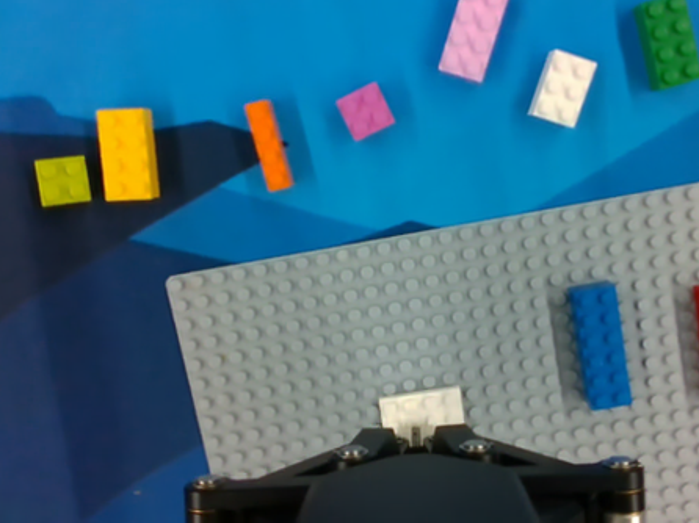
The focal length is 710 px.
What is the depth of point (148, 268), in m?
0.272
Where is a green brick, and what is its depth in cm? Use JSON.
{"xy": [671, 60], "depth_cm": 25.8}
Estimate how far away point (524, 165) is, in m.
0.271
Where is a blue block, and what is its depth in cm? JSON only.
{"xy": [594, 296], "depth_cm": 26.6}
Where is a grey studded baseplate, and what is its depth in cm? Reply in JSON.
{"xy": [326, 329], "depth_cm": 27.7}
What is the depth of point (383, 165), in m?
0.269
